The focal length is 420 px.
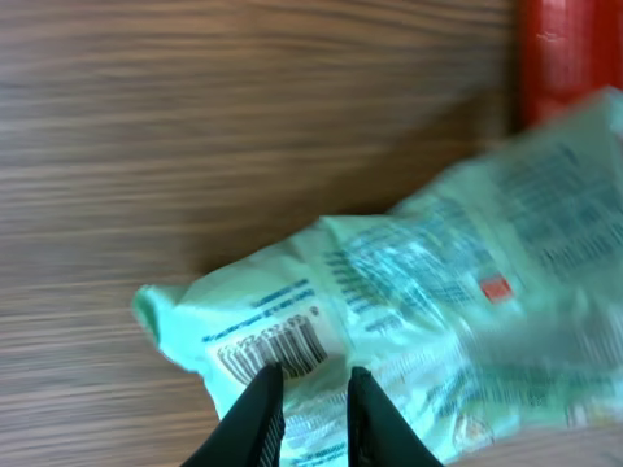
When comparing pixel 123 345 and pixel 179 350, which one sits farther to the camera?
pixel 123 345

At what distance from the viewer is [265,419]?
0.229 feet

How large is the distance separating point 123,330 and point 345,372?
0.213ft

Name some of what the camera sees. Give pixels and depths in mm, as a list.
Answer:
- pale mint-green packet (462,299): 107 mm

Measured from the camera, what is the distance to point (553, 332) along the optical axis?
0.346 ft

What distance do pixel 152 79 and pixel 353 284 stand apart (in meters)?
0.070

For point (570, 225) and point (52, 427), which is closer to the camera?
point (570, 225)

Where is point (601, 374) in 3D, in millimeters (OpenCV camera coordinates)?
(73, 35, 104)

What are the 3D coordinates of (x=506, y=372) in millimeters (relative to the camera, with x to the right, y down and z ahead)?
(52, 37, 110)

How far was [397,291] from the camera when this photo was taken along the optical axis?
10.6 centimetres

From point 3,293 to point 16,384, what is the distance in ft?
0.093

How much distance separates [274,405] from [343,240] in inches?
1.67

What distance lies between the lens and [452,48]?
0.365ft

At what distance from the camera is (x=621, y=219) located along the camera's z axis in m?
0.096

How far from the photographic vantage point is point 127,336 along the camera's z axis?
121 mm

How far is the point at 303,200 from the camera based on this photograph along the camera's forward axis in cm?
11.7

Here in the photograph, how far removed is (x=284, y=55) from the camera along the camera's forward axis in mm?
106
